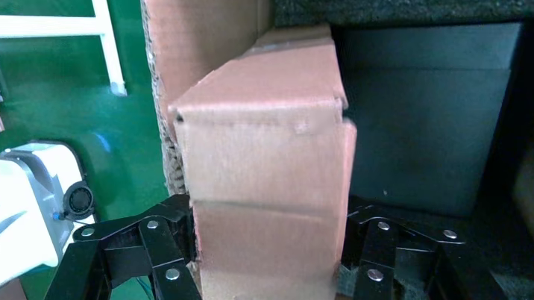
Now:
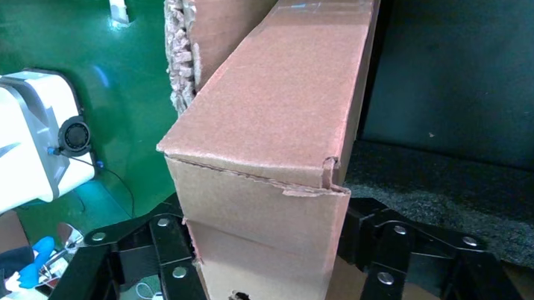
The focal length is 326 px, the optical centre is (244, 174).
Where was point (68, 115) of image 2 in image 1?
[72, 181]
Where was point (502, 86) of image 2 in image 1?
[427, 154]
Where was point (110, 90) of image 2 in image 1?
[111, 155]
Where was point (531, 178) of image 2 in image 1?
[466, 224]
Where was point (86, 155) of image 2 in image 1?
[90, 217]
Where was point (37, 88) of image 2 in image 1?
[43, 158]
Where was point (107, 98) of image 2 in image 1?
[108, 162]
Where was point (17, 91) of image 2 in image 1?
[25, 163]
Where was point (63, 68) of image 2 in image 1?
[67, 138]
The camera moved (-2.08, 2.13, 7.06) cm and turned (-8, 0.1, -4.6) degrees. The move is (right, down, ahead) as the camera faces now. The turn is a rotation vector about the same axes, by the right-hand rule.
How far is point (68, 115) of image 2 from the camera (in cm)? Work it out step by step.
Same point in image 1: (72, 181)
Lens distortion: small
Corrected for the turn = (72, 181) rotated by (8, -0.1, 4.6) degrees = (71, 121)
Disparity in y = 121 - 115 = 6 px, too small to triangulate
Depth ≈ 160.8 cm
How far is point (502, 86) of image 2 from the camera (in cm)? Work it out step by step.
Same point in image 1: (427, 154)
Lens distortion: small
Corrected for the turn = (427, 154) rotated by (8, -0.1, 4.6) degrees = (432, 123)
Disparity in x = 432 - 502 = -70 px
Pixels from centre = 432 - 244 = 188 px
Depth = (focal length · move right - pixels from centre · move ahead) / disparity = (326 · (-2.08) - 188 · 7.06) / (-70) = (-678.08 - 1327.28) / (-70) = -2005.36 / (-70) = 28.6 cm
